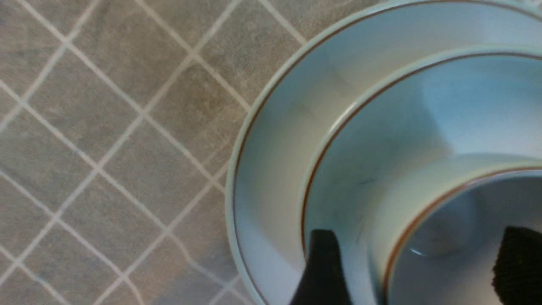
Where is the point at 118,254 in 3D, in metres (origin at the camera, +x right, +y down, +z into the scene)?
(-0.088, 0.052, 0.212)

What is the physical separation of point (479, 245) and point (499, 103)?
0.064m

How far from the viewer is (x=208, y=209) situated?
0.660 feet

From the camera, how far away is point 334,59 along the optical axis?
0.166m

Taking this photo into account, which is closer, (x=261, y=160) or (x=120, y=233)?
(x=261, y=160)

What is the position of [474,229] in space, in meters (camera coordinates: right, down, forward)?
(0.087, 0.031, 0.172)

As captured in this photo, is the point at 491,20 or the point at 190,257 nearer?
the point at 491,20

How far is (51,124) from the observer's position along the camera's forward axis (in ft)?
0.643

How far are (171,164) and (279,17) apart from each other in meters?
0.090

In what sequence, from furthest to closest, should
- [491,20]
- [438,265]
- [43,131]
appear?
1. [43,131]
2. [438,265]
3. [491,20]

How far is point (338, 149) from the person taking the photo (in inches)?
6.72

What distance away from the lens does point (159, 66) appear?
0.184m

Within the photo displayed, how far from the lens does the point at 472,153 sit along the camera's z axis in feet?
0.542

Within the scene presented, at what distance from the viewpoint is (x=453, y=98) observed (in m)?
0.160

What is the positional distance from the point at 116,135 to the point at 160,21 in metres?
0.061

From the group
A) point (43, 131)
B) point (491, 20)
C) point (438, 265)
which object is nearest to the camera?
point (491, 20)

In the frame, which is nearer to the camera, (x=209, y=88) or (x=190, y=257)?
(x=209, y=88)

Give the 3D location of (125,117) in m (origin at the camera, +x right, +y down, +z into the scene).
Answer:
(-0.076, -0.021, 0.192)

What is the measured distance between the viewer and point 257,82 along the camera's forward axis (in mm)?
182

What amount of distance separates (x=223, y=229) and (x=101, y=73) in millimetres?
99

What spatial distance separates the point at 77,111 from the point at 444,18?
17.5 centimetres

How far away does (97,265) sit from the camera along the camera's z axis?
214mm
